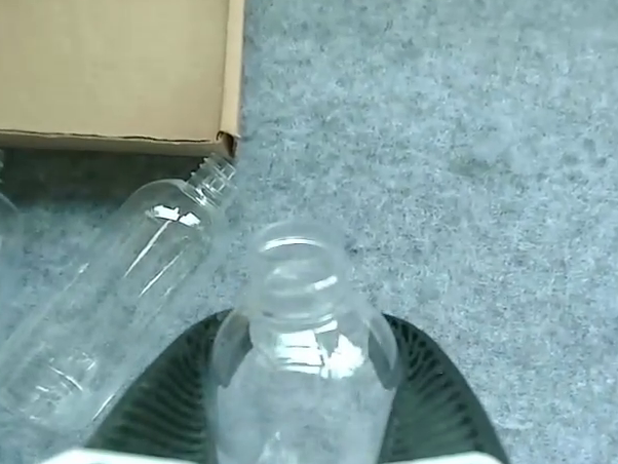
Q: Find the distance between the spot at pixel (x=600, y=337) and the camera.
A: 0.214 m.
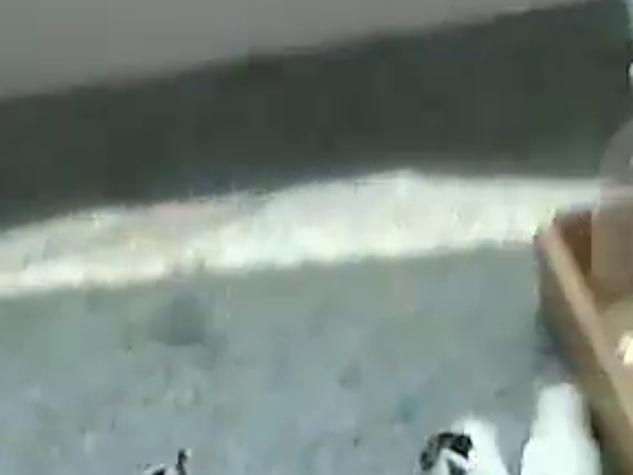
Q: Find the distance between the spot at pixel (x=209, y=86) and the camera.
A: 0.475 m.
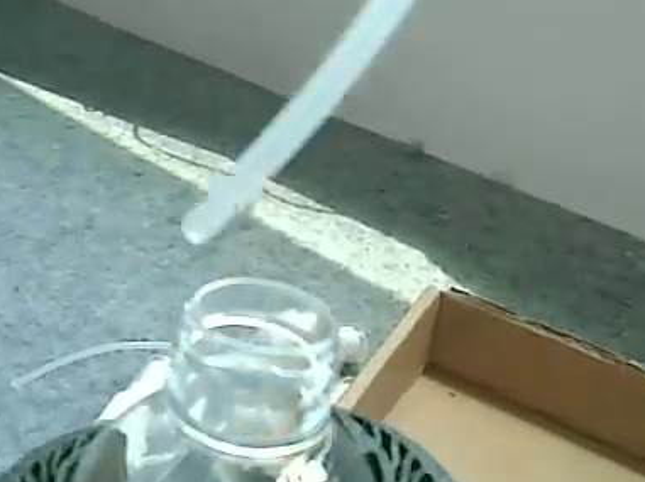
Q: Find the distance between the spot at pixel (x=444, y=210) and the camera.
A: 0.456 m.
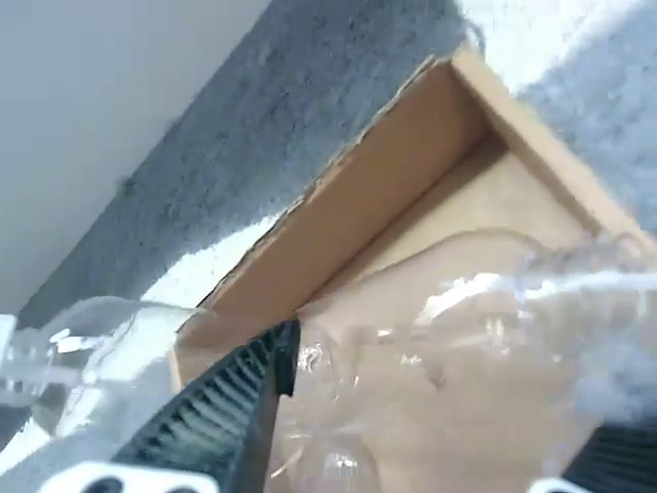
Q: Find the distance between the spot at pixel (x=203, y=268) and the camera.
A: 0.259 m.
